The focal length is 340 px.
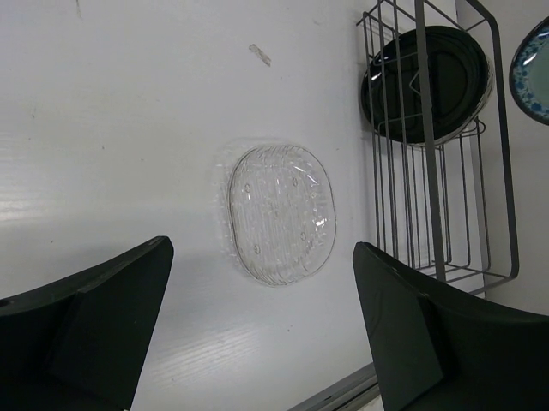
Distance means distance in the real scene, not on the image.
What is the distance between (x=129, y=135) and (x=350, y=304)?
1.047 feet

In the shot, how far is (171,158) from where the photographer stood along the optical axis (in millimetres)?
291

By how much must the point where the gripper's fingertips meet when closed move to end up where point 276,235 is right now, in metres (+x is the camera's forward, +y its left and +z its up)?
(0.208, -0.008, -0.011)

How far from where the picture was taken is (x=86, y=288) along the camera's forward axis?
0.285ft

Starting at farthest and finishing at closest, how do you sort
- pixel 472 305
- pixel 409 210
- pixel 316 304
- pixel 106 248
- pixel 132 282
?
pixel 409 210 > pixel 316 304 > pixel 106 248 > pixel 132 282 > pixel 472 305

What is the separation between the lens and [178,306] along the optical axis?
286mm

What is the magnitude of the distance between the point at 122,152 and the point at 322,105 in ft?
0.826

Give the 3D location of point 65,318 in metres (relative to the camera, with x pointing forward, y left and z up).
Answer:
(0.076, 0.048, -0.025)

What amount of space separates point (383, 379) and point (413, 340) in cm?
3.2

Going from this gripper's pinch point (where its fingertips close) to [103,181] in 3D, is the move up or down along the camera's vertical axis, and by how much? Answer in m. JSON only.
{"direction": "up", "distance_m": 0.037}

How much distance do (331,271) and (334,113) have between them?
20.2cm

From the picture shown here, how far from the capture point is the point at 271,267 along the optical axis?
1.148 feet

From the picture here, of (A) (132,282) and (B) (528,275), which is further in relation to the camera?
(B) (528,275)

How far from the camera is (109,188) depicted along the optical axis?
25.7 cm

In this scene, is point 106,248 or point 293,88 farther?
point 293,88

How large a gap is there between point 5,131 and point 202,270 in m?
0.175

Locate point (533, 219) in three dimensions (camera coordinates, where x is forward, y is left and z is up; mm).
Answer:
(688, -536, -23)

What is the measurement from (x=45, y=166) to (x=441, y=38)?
445mm

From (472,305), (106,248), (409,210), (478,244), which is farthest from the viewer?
(478,244)

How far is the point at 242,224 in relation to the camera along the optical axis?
1.087 ft

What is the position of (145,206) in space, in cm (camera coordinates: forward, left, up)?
(27.3, 10.5, 0.1)

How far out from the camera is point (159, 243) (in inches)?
5.43

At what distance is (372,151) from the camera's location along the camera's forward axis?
18.89 inches

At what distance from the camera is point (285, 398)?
351mm

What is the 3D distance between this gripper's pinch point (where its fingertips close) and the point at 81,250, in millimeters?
163

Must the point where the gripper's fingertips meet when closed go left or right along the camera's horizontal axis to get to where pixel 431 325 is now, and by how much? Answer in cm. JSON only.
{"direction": "right", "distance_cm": 4.1}
